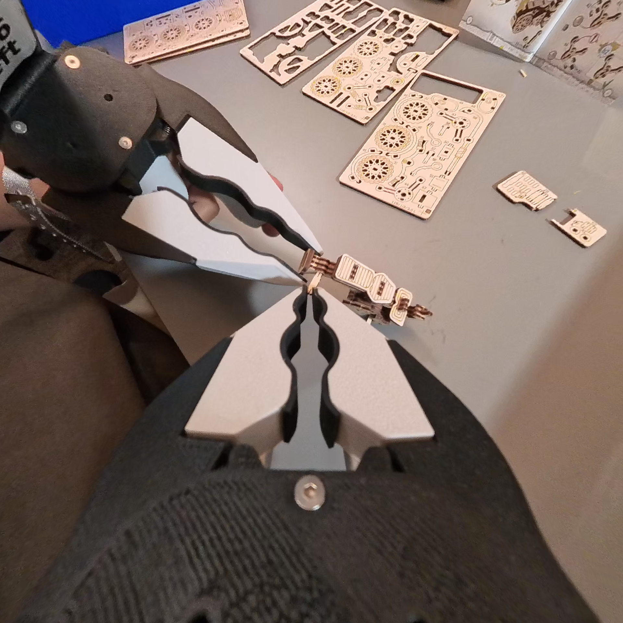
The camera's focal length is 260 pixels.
Depth reading at the model located at [364, 279]? In cm, please. ~15.5 cm
Which is closest to the camera between pixel [320, 79] and pixel [511, 269]? pixel [511, 269]
Which is the more faraway one, pixel [6, 459] or pixel [42, 28]? pixel [42, 28]
Between pixel [257, 355] and pixel [493, 395], which is nearer the lens? pixel [257, 355]
Need depth of pixel [45, 234] from the camera. In cm, please. ~117.7 cm
I'd like to know the distance between the model located at [364, 279] and pixel [320, 79]. In cm, please. ~27.8 cm
If you measured straight from pixel [493, 395] to pixel [511, 269] with a ruler, what would you get? In cm, please. ~10.0 cm
For the log: distance between pixel [45, 234] and pixel [42, 28]? In cm, please. ~119.0 cm
